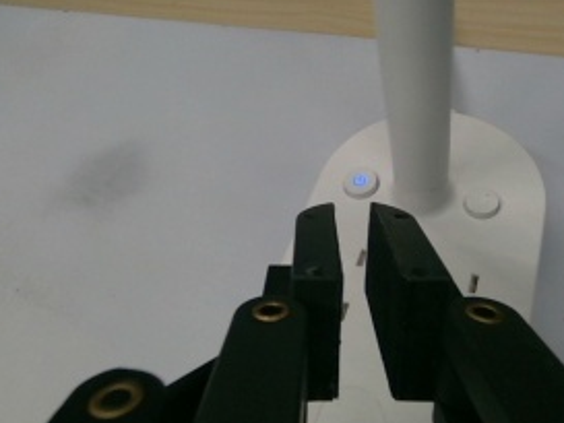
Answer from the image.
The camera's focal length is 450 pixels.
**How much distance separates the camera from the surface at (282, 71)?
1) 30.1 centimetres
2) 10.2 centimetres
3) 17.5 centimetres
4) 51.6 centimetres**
1) 30.1 centimetres

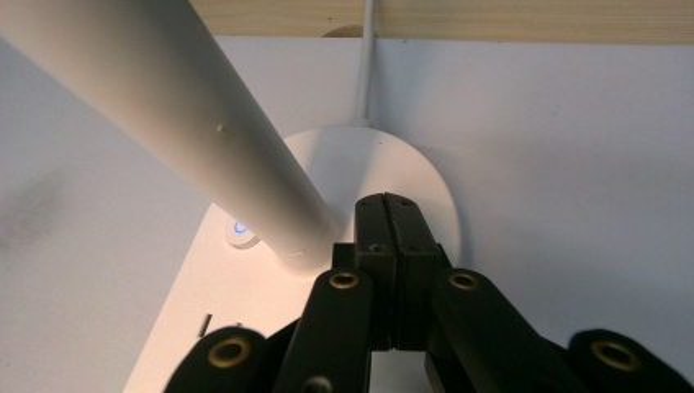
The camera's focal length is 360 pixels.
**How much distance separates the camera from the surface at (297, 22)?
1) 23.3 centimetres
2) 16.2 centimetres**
1) 23.3 centimetres

